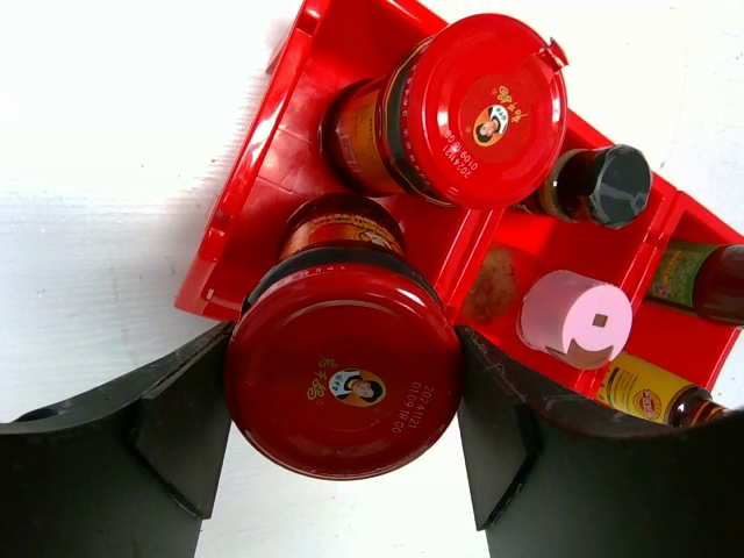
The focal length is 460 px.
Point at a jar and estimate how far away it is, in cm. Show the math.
Pixel: (460, 128)
Opposite edges: (436, 203), (453, 24)
Size in pixels = sqrt((453 - 436)^2 + (203 - 24)^2) = 180 px
Actual size: about 5.9 cm
Distance = focal length * actual size / size in pixels = 460 * 5.9 / 180 = 15.1 cm
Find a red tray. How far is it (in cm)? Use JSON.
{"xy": [327, 52], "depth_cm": 24.8}
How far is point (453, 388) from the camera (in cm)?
12.3
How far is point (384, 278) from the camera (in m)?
0.12
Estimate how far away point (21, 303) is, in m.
0.24
